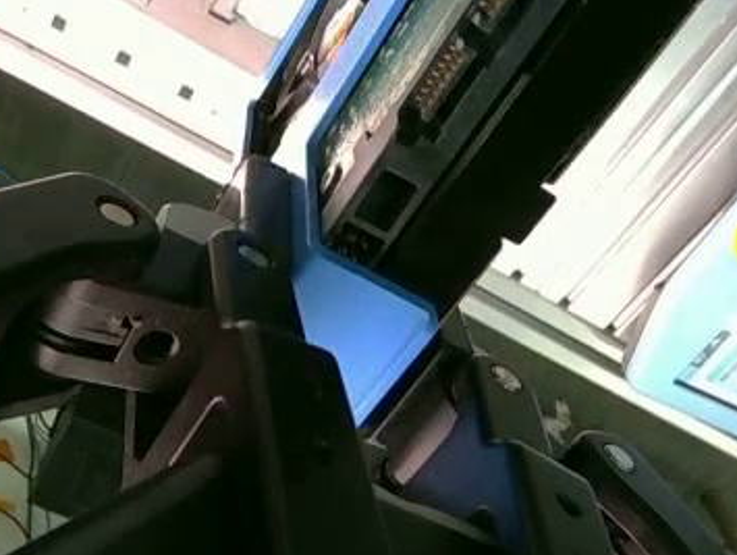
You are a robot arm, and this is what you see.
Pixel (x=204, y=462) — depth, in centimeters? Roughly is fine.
About 8 centimeters from the camera.
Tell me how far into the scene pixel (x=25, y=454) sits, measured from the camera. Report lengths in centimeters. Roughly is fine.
Approximately 143 centimeters.
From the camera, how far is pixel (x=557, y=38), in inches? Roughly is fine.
4 inches.
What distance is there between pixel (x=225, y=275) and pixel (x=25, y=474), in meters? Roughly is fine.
I'd say 1.51 meters.
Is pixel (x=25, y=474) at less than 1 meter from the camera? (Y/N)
N
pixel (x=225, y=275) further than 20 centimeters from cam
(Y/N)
N
